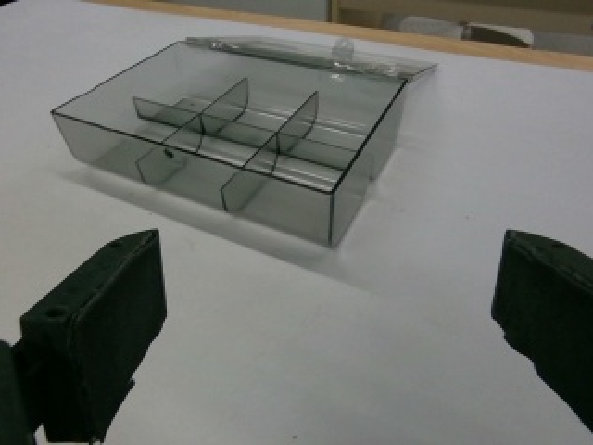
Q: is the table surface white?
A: Yes, it's white.
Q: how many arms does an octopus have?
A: An octopus has eight arms.
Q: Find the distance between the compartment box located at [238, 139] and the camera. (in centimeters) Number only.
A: 28.1
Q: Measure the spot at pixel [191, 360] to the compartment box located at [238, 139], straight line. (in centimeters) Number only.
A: 16.2
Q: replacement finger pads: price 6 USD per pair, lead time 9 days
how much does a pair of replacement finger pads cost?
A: A pair of replacement finger pads costs 6 USD.
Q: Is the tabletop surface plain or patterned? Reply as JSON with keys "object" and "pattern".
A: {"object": "tabletop", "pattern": "plain"}
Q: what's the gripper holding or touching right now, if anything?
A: The gripper isn't holding anything; its jaws are open and empty.
